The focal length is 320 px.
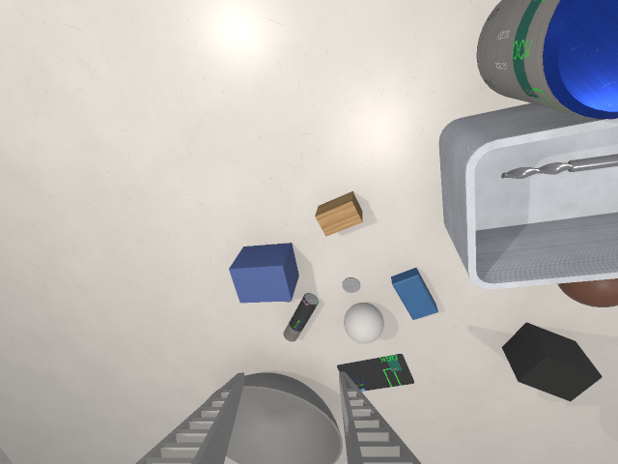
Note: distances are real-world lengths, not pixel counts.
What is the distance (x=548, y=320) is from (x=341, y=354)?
0.229m

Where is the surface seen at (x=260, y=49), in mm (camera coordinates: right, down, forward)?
(-39, -147, 261)

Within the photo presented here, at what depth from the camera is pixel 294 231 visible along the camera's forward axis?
33.4cm

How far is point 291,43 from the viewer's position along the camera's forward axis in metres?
0.255

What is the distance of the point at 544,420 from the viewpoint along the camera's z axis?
405 millimetres

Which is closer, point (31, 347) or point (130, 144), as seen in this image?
point (130, 144)

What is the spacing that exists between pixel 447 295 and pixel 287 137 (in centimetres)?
23.1

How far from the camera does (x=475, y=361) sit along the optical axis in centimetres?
37.8

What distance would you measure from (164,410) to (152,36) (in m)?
0.531

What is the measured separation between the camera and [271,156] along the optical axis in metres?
0.300

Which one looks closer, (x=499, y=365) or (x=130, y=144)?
(x=130, y=144)

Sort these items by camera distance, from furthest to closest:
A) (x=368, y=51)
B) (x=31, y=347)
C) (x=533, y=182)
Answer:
(x=31, y=347), (x=533, y=182), (x=368, y=51)

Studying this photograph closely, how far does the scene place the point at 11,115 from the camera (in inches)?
12.67

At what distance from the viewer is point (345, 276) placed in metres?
0.351

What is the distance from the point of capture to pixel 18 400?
1.916ft

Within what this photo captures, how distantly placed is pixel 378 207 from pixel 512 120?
4.95 inches

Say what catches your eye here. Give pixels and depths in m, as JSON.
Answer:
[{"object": "block", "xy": [339, 214], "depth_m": 0.290}, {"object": "can", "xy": [553, 54], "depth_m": 0.145}, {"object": "bin", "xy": [535, 207], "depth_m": 0.282}, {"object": "battery", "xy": [300, 317], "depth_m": 0.363}, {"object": "ball", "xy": [363, 323], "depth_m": 0.328}, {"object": "coin", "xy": [351, 284], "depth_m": 0.352}]

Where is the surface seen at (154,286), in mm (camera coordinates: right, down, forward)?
(-192, 68, 401)
